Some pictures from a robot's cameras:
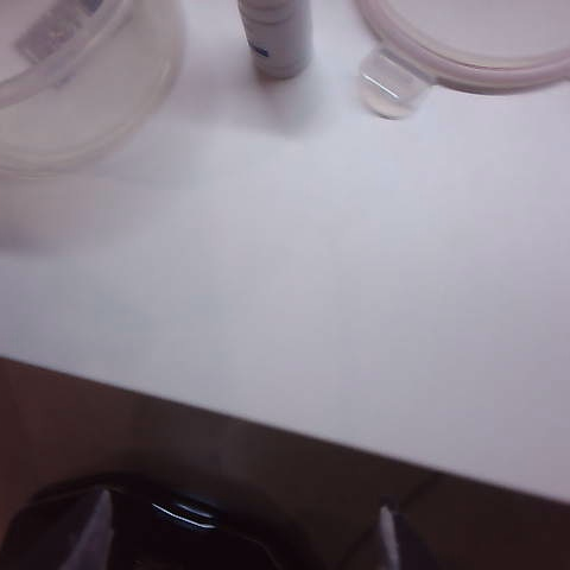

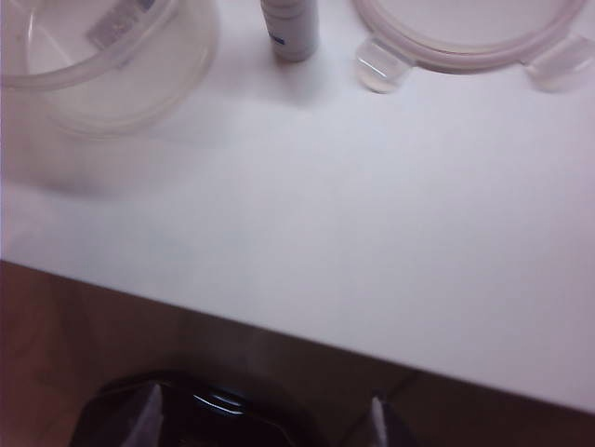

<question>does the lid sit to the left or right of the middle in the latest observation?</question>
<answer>Right</answer>
